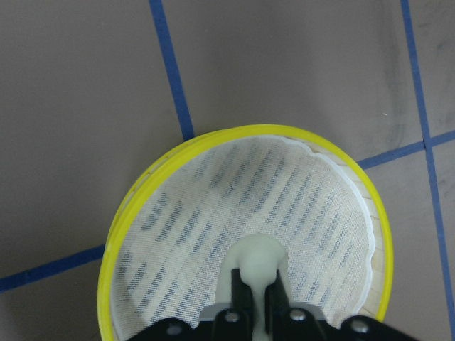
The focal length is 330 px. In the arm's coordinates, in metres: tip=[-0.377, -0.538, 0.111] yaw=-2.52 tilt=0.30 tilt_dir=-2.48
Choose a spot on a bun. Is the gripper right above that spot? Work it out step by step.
Bun: pixel (259, 257)
Going straight down, the gripper lands at: (214, 242)
Offset right in the image: about 0.001 m
Offset up in the image: about 0.017 m (measured parallel to the ground, though from here the point appears below the landing spot)
Image right, in the arm's axes = (cos(yaw), sin(yaw)) = (cos(-2.52), sin(-2.52)) = (-0.813, -0.582)
Image up, in the arm's axes = (-sin(yaw), cos(yaw)) = (0.582, -0.813)
Move = offset right * image right + offset up * image up = 0.001 * (-0.813, -0.582) + 0.017 * (0.582, -0.813) = (0.009, -0.014) m
Target = tip + move = (-0.377, -0.538) + (0.009, -0.014) = (-0.368, -0.552) m
Length of the move = sqrt(0.009^2 + (-0.014)^2) = 0.017 m
Lined up (within 0.02 m)? 0.017 < 0.02, so yes
